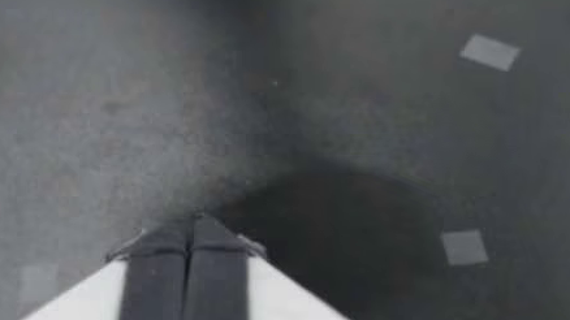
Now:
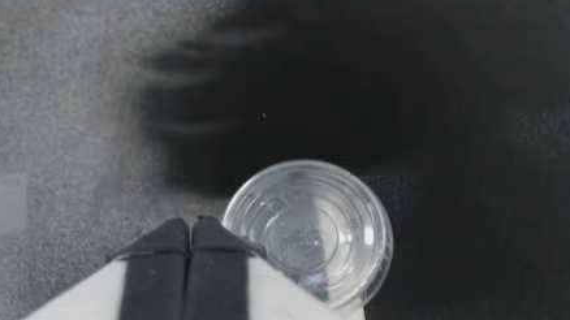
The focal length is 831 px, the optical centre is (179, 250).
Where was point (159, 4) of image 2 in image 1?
[149, 167]
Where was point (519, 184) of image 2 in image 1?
[362, 284]
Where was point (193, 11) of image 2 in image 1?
[171, 172]
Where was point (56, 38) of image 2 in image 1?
[82, 183]
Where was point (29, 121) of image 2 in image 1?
[61, 233]
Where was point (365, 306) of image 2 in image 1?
out of view
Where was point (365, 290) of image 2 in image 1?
out of view
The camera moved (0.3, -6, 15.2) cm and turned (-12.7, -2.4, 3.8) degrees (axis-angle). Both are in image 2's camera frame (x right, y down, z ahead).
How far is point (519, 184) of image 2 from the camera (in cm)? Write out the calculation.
Match in image 1: (362, 284)
Lens distortion: small
With the camera's turn undone = (362, 284) rotated by (12.7, 2.4, -3.8) degrees = (398, 84)
Shift in x = 398 - 519 = -121 px
Pixels from centre = 398 - 179 = 219 px
Depth = (focal length * move right - pixels from centre * move ahead) / shift = (831 * 0.3 - 219 * 15.2) / (-121) = (249.3 - 3328.8) / (-121) = -3079.5 / (-121) = 25.5 cm
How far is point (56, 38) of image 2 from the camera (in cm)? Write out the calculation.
Match in image 1: (82, 183)
Lens distortion: small
With the camera's turn undone = (82, 183) rotated by (12.7, 2.4, -3.8) degrees = (103, -2)
Shift in x = 103 - 56 = 47 px
Pixels from centre = 103 - 179 = -76 px
Depth = (focal length * move right - pixels from centre * move ahead) / shift = (831 * 0.3 - (-76) * 15.2) / 47 = (249.3 - (-1155.2)) / 47 = 1404.5 / 47 = 29.9 cm
